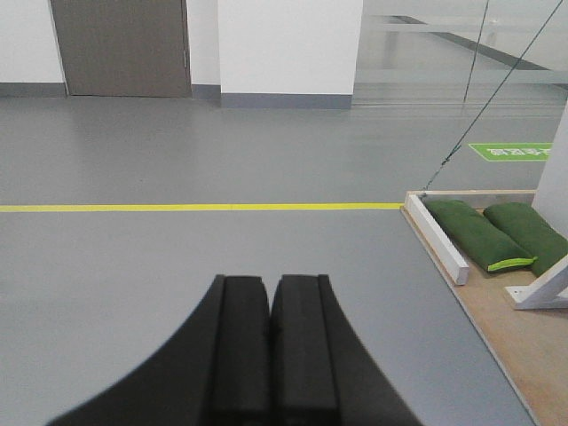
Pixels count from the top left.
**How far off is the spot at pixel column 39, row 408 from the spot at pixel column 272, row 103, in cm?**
244.0

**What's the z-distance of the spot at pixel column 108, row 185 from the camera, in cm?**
206.7

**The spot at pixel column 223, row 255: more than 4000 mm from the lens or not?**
no

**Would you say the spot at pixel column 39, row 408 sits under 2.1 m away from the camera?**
yes

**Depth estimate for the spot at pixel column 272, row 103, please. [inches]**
123.2

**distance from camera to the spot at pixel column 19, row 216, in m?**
1.805

